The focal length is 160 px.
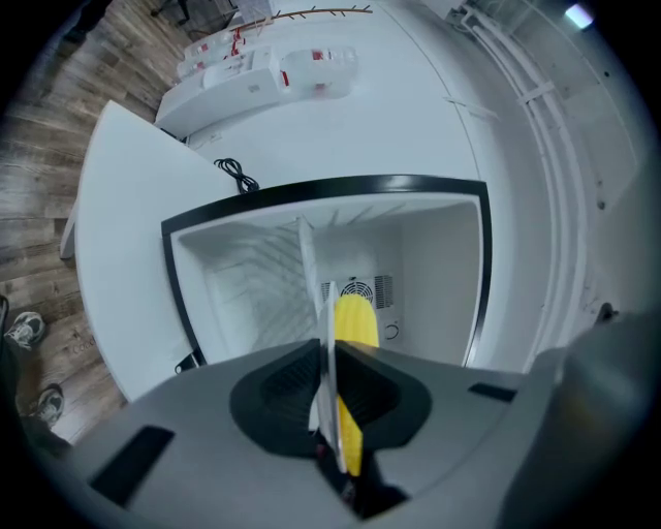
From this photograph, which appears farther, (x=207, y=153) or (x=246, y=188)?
(x=207, y=153)

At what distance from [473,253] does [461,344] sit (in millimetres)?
151

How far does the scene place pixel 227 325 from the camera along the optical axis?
24.3cm

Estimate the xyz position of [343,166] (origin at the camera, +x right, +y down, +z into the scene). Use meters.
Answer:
(0.075, -0.534, 0.773)

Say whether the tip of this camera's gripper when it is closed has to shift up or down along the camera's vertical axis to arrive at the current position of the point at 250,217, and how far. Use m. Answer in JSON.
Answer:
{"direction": "up", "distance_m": 0.104}

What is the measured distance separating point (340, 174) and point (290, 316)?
2.480ft

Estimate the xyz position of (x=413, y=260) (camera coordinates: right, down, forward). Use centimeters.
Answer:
(18.9, -0.7, 32.6)

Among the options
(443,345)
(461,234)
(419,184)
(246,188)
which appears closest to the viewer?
(419,184)

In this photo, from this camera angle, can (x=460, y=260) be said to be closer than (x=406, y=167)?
Yes

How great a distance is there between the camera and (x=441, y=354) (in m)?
0.24

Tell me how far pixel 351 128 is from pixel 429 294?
0.97 m

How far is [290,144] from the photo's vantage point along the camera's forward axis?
751 millimetres

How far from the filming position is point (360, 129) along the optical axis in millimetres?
741

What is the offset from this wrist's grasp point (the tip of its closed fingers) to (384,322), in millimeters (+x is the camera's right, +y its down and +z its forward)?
(141, 106, 285)

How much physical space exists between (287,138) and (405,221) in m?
0.87

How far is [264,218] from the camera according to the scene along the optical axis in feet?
0.55

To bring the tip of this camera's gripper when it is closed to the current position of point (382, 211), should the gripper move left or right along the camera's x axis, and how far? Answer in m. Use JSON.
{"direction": "right", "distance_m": 0.067}

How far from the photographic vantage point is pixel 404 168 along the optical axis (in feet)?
2.54

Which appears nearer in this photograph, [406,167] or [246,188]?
[246,188]

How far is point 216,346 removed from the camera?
0.20m

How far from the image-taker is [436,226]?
23.3 centimetres

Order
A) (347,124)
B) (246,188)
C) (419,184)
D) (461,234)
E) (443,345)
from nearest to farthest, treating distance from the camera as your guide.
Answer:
(419,184) → (461,234) → (443,345) → (246,188) → (347,124)

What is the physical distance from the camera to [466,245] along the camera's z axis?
7.05 inches

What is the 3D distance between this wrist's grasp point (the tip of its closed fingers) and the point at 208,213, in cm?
19.3

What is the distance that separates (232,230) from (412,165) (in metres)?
1.00

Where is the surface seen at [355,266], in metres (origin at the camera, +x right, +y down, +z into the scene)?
(0.063, 0.005, 0.373)

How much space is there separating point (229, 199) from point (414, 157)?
104.2 centimetres
